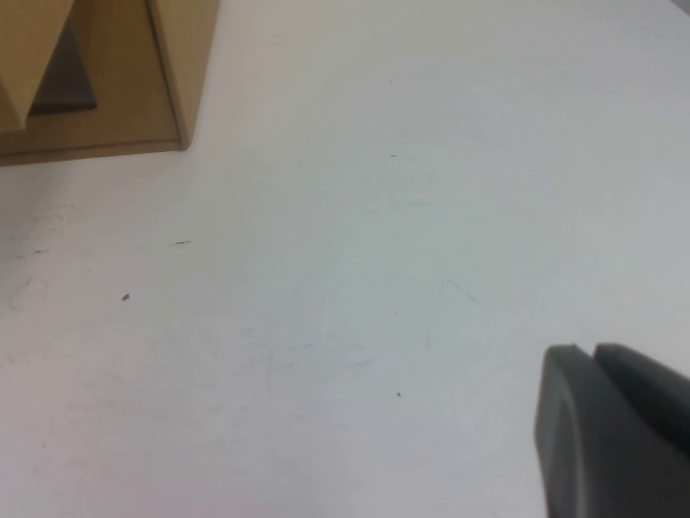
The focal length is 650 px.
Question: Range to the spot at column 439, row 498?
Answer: 236 millimetres

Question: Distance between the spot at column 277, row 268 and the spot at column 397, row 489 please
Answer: 138 millimetres

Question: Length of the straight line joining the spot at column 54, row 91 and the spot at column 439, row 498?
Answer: 331 millimetres

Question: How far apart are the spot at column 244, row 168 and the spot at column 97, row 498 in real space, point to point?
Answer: 225 millimetres

